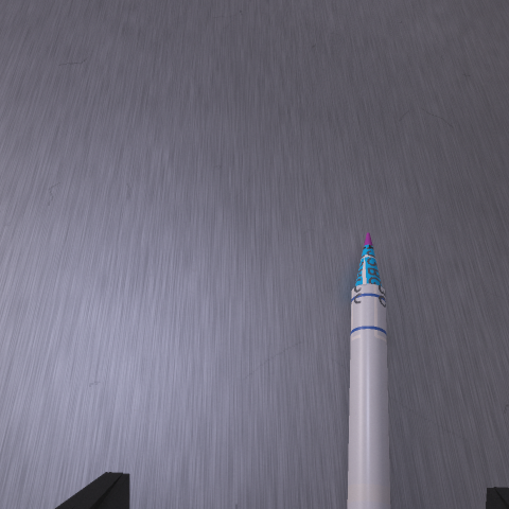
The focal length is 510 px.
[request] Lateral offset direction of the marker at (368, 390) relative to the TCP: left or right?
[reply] right
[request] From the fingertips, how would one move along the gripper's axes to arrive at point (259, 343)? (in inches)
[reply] left: 0.7in, up: 0.9in, forward: 2.2in
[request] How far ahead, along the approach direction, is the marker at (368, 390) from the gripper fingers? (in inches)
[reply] 1.6in
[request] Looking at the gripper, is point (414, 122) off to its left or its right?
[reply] right
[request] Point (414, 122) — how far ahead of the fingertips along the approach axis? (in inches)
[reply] 5.4in
